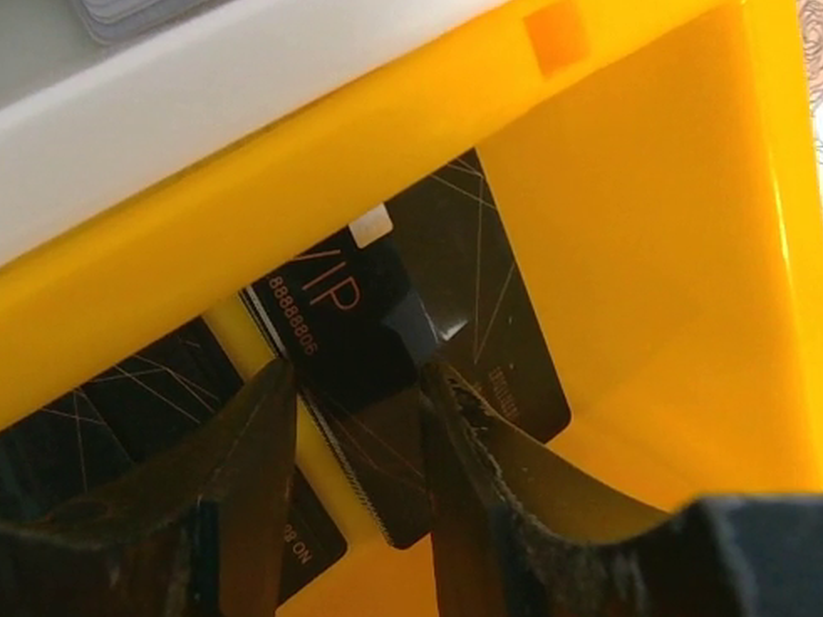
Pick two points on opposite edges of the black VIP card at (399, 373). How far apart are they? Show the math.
Physical span: about 5.5 cm
Opposite edges: (318, 422), (527, 296)
Apparent span = sqrt((527 - 318)^2 + (422 - 296)^2) = 244 px
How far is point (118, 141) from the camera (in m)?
0.074
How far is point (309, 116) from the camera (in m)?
0.081
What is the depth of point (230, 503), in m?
0.079
